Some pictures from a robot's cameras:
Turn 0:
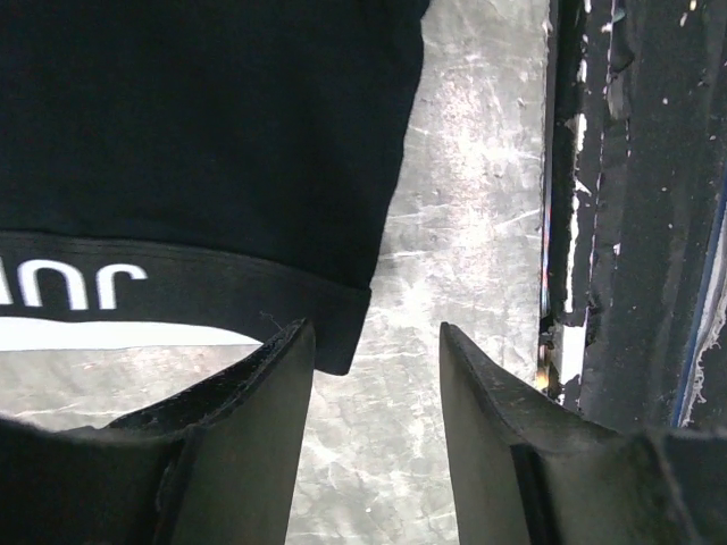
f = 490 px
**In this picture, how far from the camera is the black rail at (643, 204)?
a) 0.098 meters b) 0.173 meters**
b)

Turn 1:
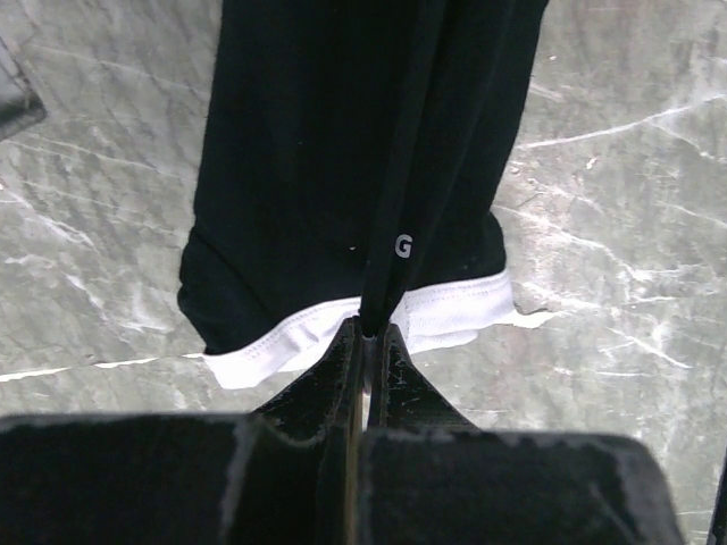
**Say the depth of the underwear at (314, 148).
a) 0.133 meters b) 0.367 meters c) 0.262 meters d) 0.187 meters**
d)

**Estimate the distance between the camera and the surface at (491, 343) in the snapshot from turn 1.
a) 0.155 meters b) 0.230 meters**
b)

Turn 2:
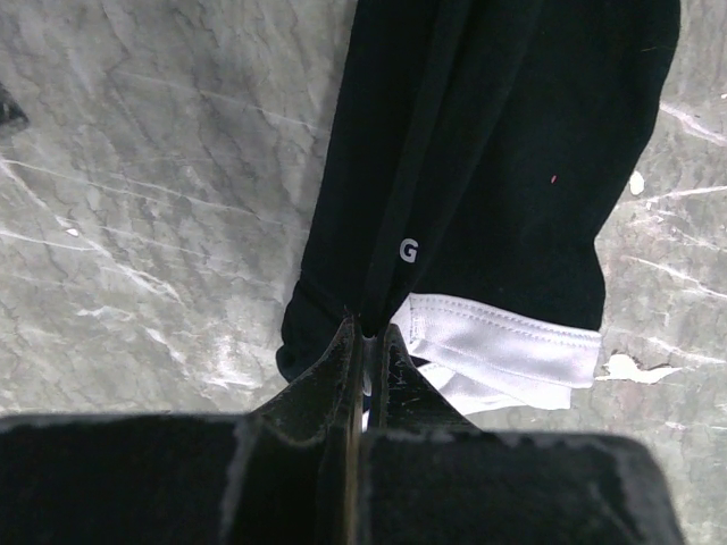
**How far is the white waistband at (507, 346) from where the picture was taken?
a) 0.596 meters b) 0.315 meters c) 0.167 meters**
c)

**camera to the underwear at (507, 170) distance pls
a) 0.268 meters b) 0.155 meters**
b)

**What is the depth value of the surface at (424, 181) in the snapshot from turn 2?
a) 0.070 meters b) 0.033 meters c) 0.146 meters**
c)

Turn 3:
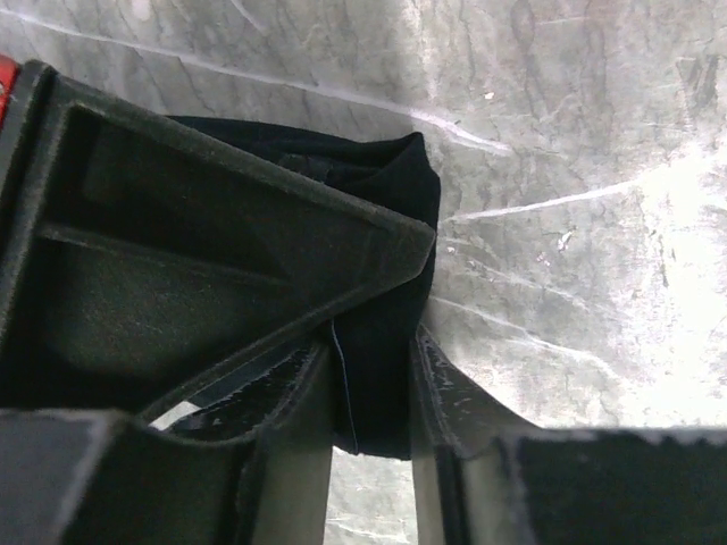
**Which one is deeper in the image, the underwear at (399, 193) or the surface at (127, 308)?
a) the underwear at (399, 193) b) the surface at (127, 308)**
a)

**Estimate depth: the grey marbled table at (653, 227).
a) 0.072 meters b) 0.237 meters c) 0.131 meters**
c)

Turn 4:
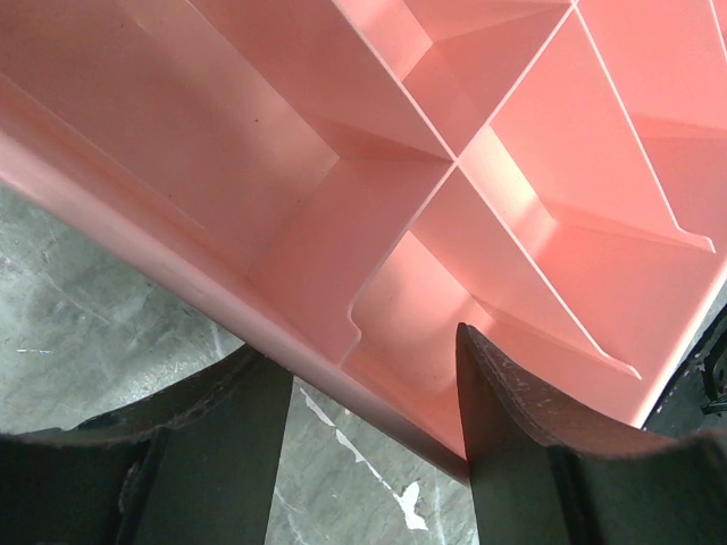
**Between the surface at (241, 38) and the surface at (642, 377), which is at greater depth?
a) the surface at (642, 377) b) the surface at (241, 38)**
a)

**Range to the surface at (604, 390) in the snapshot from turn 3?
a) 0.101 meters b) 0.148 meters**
b)

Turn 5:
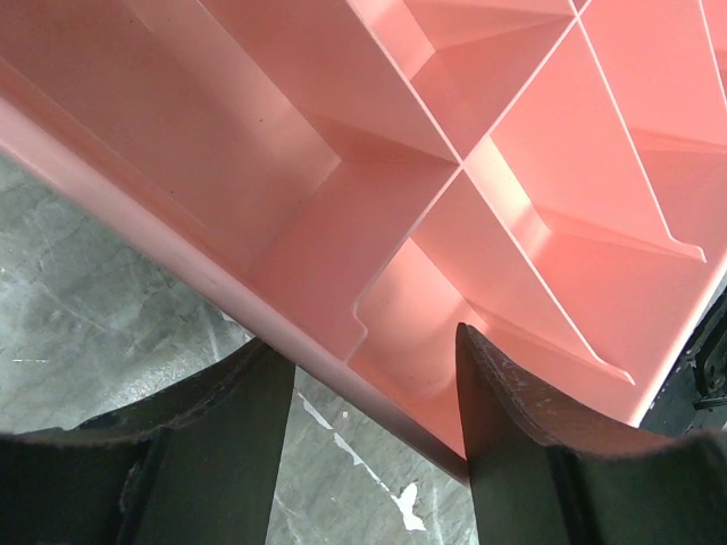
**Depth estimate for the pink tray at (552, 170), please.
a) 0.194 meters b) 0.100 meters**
a)

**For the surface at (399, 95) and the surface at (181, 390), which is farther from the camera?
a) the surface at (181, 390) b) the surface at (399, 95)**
b)

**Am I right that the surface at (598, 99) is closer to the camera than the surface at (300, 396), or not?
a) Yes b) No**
a)

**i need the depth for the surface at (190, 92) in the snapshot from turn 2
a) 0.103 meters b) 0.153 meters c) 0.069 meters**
b)

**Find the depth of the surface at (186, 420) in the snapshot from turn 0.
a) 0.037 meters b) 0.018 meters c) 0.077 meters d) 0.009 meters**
c)

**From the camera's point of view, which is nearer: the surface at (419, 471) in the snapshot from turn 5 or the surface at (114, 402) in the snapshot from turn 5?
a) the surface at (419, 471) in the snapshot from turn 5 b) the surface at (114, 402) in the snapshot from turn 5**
b)

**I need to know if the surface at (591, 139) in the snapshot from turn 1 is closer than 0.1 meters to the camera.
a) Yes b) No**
b)

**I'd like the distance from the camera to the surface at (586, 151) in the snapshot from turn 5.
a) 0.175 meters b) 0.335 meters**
a)

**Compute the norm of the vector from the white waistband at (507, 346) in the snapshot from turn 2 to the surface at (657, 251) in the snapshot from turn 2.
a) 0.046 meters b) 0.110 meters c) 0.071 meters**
c)

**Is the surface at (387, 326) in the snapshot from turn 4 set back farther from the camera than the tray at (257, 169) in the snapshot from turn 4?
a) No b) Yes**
b)

